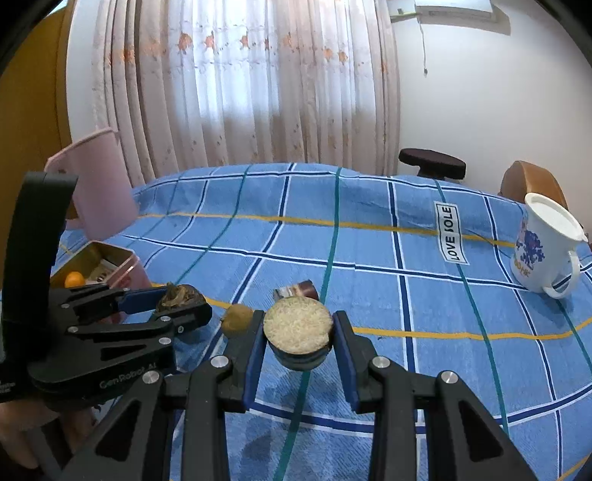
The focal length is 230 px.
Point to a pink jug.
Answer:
[94, 192]

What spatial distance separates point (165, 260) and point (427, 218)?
13.60 inches

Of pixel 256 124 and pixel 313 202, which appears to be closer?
pixel 313 202

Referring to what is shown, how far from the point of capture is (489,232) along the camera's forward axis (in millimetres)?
240

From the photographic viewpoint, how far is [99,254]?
10.18 inches

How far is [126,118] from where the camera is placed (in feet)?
2.226

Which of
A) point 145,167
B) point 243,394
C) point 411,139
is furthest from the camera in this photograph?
point 411,139

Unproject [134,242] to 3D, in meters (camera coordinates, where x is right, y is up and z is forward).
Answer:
(-0.267, 0.001, 0.319)

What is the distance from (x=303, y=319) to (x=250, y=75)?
1.307m

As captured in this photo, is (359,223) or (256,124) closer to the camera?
(359,223)

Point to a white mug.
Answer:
(548, 248)

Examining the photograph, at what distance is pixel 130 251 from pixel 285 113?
128.3cm

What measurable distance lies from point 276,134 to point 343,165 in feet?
2.224

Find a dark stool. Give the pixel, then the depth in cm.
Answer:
(432, 164), 154.9 cm

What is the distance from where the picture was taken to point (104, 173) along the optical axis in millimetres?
321

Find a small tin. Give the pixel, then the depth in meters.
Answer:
[297, 328], 0.103 meters

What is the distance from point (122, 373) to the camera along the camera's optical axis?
6.7cm

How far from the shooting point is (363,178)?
31.2 centimetres

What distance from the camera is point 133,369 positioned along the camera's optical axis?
2.86 inches

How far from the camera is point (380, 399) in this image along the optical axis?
0.058m

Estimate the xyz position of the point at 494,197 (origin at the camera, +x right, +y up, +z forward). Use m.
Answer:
(0.299, 0.072, 0.255)
